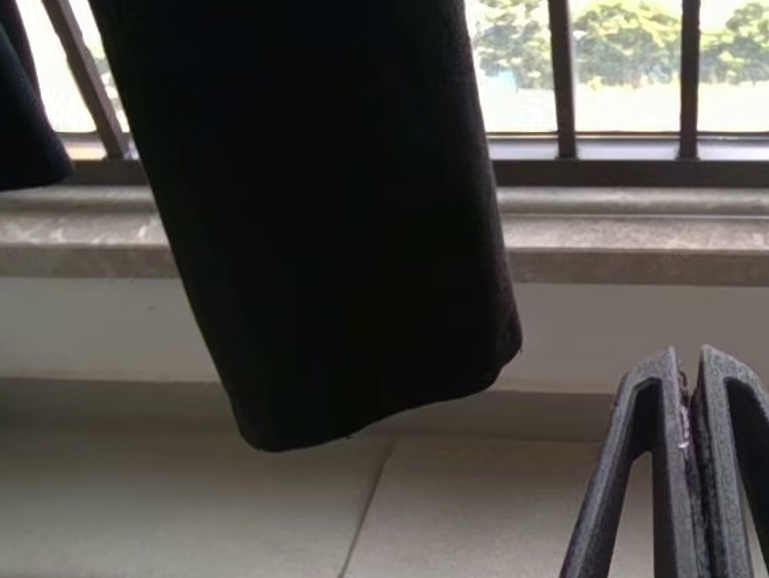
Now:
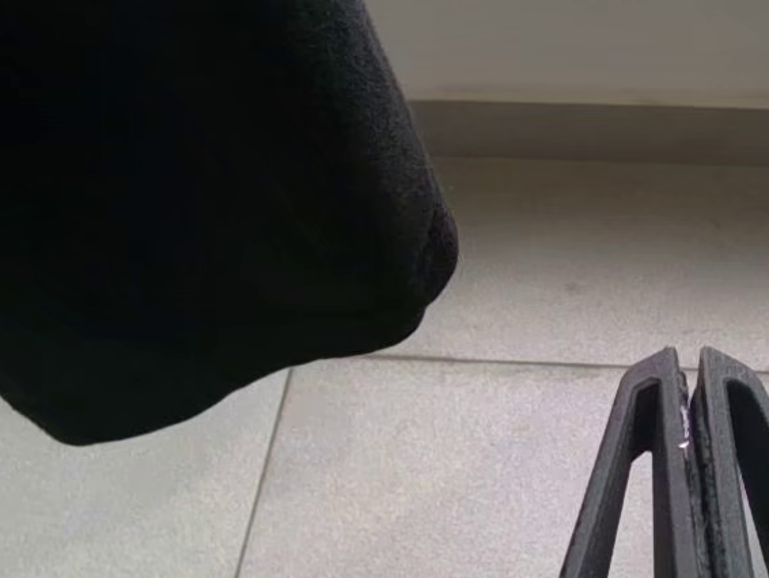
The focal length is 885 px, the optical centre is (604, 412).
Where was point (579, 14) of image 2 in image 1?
[592, 322]
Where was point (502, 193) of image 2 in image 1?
[523, 466]
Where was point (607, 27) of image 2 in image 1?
[614, 332]
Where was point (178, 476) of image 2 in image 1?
out of view
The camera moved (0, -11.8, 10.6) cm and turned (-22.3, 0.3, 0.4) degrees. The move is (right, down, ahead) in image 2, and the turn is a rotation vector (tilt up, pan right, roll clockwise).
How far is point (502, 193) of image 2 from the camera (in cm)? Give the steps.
In image 1: (523, 466)
Lens distortion: small
Corrected for the turn = (523, 466) rotated by (22.3, -0.3, -0.4) degrees = (513, 111)
Parallax in y = 111 − 193 = -82 px
Pixels from centre = 111 − 412 = -301 px
Depth = (focal length × move down − pixels from centre × move ahead) / parallax = (885 × (-11.8) − (-301) × 10.6) / (-82) = (-10443 − (-3190.6)) / (-82) = -7252.4 / (-82) = 88.4 cm
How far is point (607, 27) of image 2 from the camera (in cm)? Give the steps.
In image 1: (614, 332)
Lens distortion: small
Corrected for the turn = (614, 332) rotated by (22.3, -0.3, -0.4) degrees = (608, -48)
Parallax in y = -48 − 27 = -75 px
Pixels from centre = -48 − 412 = -460 px
Depth = (focal length × move down − pixels from centre × move ahead) / parallax = (885 × (-11.8) − (-460) × 10.6) / (-75) = (-10443 − (-4876)) / (-75) = -5567 / (-75) = 74.2 cm
